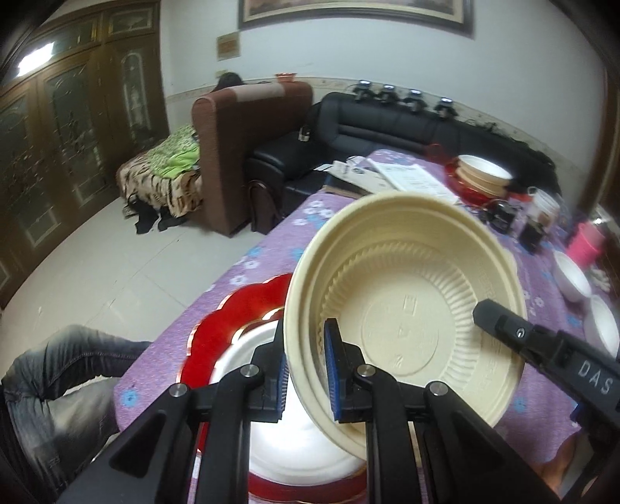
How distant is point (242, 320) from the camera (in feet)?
0.671

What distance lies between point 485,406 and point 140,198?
2337mm

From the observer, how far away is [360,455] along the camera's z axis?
6.8cm

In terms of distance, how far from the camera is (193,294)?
1.184m

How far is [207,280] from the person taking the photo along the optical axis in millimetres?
1254

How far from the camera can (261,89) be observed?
1.093 meters

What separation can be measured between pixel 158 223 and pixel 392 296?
197.7 cm

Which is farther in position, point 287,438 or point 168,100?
point 168,100

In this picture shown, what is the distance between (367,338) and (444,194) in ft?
1.586

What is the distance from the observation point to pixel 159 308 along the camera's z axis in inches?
43.27

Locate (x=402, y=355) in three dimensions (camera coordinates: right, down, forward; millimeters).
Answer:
(61, 60, 136)

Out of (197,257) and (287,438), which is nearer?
(287,438)

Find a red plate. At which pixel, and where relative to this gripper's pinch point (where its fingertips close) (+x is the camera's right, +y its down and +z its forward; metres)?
(229, 325), offset (-0.068, 0.021, 0.066)

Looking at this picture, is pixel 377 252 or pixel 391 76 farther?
pixel 391 76

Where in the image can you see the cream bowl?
(407, 306)

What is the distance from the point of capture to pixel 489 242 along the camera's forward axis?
0.395 feet

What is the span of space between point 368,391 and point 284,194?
4.140ft

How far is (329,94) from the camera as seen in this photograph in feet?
4.514

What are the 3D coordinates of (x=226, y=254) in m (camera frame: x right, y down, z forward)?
(-0.487, -0.046, 1.395)
